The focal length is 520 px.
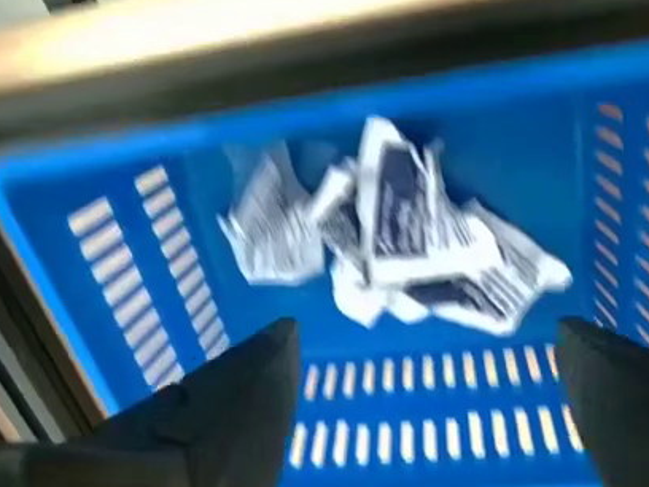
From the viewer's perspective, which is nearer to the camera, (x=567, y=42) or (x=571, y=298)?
(x=567, y=42)

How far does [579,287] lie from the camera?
0.158m

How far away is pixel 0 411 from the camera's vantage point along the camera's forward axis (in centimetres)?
22.3

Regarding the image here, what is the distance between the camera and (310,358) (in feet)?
0.630

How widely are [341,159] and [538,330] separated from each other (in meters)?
0.087

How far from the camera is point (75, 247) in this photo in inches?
5.20

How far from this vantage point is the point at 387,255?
0.508ft

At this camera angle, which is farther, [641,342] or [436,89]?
[641,342]

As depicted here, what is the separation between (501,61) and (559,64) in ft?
0.121

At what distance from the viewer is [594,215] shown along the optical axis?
0.143 meters

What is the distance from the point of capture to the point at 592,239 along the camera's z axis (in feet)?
0.483

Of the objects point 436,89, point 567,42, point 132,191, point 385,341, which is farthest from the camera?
point 385,341

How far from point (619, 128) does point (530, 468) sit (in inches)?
3.74

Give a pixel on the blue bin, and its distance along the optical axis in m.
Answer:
(390,271), 0.156 m

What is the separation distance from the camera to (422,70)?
4.92 inches

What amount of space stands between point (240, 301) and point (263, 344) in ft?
0.316

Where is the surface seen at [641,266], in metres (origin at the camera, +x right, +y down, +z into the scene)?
(0.081, 0.006, 0.124)

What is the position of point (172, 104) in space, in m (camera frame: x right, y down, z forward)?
(-0.040, -0.037, 0.140)
